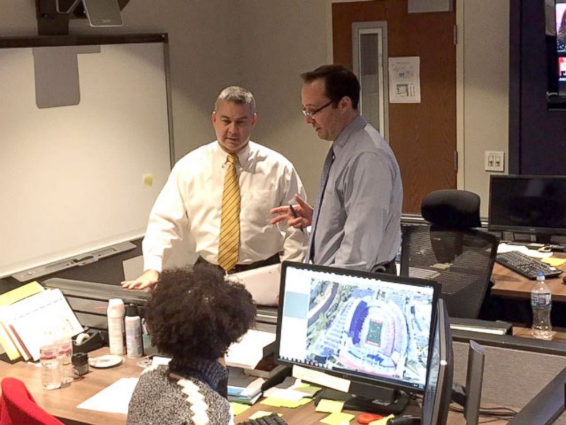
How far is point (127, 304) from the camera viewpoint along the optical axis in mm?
3010

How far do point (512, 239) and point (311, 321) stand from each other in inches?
97.9

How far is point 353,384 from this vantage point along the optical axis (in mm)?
2430

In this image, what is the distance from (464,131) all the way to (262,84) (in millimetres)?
1492

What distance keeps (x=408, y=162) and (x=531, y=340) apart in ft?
11.1

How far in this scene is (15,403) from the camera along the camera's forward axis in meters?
1.98

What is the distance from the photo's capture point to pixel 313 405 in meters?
2.43

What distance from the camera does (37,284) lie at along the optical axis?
3154mm

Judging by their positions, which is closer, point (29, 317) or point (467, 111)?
point (29, 317)

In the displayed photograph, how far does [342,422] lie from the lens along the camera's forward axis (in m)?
2.30

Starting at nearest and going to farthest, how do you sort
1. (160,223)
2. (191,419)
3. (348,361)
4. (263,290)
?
(191,419)
(348,361)
(263,290)
(160,223)

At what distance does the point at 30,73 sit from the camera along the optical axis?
4.29 meters

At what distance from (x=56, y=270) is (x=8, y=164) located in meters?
0.59

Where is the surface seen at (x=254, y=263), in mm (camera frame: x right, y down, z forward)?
(-124, 221, 3674)

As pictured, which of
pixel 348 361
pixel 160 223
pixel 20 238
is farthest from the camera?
pixel 20 238

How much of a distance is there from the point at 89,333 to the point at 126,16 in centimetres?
241

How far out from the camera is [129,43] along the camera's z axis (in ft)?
15.9

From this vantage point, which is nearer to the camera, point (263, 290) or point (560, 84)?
point (263, 290)

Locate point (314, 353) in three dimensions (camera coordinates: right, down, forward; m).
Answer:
(0.09, 0.41, 2.46)

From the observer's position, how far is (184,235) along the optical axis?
3.70m

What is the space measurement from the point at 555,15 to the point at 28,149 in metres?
3.01

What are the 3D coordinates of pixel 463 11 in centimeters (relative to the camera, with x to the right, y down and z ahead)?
(112, -125, 522)

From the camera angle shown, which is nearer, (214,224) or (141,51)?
(214,224)
